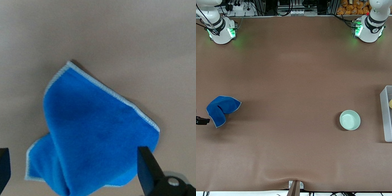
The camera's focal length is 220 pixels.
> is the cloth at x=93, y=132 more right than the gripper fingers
yes
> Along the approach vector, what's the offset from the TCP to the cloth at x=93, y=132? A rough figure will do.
94 millimetres
